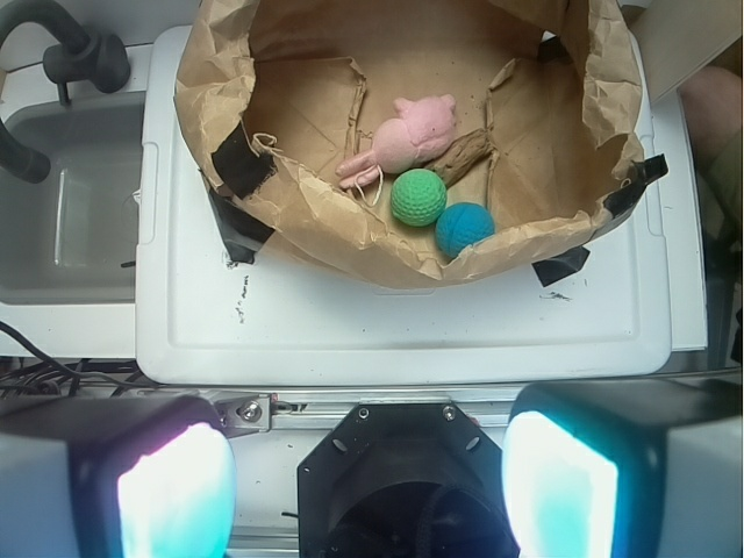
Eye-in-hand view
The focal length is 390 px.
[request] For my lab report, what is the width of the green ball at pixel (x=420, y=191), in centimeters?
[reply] approx. 3.6 cm
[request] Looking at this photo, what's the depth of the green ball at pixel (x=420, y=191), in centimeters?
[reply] approx. 25.8 cm
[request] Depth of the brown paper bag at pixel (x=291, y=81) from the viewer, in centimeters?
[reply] approx. 29.4 cm
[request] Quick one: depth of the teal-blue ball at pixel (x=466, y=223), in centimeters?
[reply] approx. 25.2 cm
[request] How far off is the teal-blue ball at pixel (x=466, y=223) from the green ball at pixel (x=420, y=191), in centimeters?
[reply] approx. 3.8 cm
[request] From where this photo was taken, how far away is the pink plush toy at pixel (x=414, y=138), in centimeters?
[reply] approx. 25.9 cm
